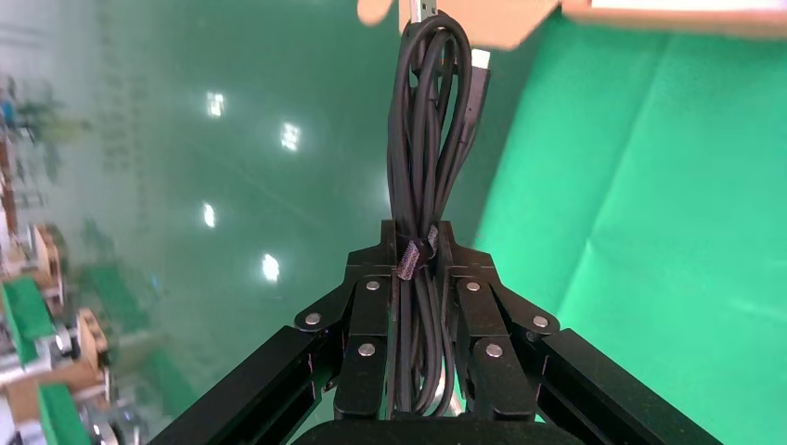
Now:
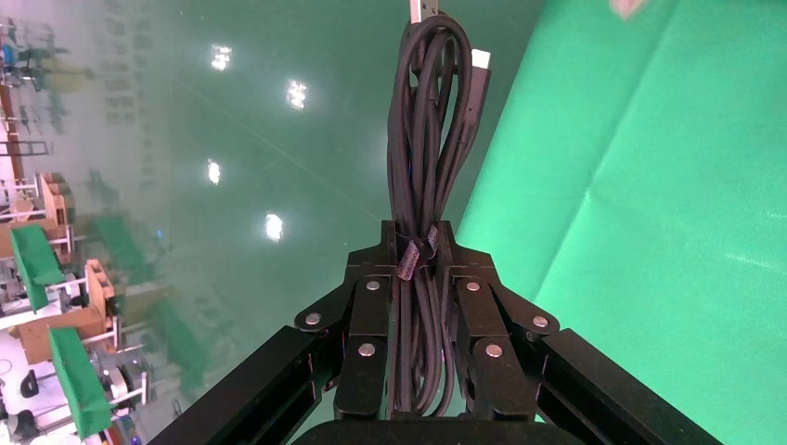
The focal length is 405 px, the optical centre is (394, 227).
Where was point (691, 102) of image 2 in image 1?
[684, 154]
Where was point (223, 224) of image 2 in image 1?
[219, 271]
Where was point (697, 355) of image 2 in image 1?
[711, 406]
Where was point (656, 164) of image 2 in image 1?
[654, 214]
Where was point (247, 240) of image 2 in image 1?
[243, 283]
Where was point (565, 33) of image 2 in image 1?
[556, 89]
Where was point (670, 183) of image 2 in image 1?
[669, 232]
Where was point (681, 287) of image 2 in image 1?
[689, 336]
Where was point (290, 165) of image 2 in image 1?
[288, 213]
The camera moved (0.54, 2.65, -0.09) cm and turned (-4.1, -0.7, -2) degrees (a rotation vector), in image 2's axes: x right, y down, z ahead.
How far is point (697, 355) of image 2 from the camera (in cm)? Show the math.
Match in image 1: (711, 406)
Lens distortion: small
Without the rotation = (711, 406) rotated by (4.1, 0.7, 2) degrees = (704, 385)
Parallax in y = 385 - 355 = 30 px
Pixels from centre = 385 - 227 = 158 px
Depth = (focal length * move down - pixels from centre * move ahead) / parallax = (405 * 2.65 - 158 * (-0.09)) / 30 = (1073.25 - (-14.22)) / 30 = 1087.47 / 30 = 36.2 cm
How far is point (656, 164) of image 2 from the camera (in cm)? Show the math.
Match in image 1: (654, 214)
Lens distortion: small
Without the rotation = (654, 214) rotated by (4.1, 0.7, 2) degrees = (663, 194)
Parallax in y = 194 - 164 = 30 px
Pixels from centre = 194 - 227 = -33 px
Depth = (focal length * move down - pixels from centre * move ahead) / parallax = (405 * 2.65 - (-33) * (-0.09)) / 30 = (1073.25 - 2.97) / 30 = 1070.28 / 30 = 35.7 cm
